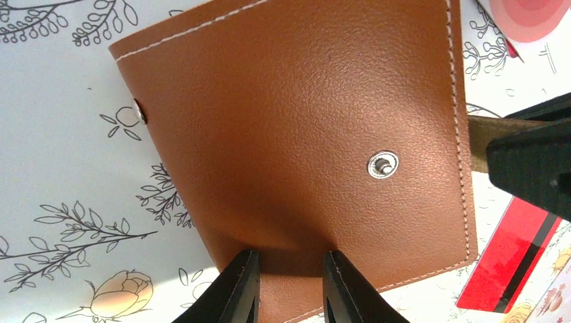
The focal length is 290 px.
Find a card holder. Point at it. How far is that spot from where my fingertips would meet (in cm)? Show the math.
Where the fingertips would meet: at (292, 266), depth ≈ 9.5 cm
Card holder: at (298, 94), depth ≈ 7.1 cm
Ahead = object depth − fingertip depth = 7.1 − 9.5 = -2.4 cm
Right of the fingertips ≈ 0.1 cm
Down from the fingertips ≈ -5.1 cm
Straight-line distance = √(ahead² + right² + down²) = √((-2.4)² + 0.1² + (-5.1)²) = 5.6 cm
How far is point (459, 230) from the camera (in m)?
0.096
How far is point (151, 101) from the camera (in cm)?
6.8
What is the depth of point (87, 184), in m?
0.080
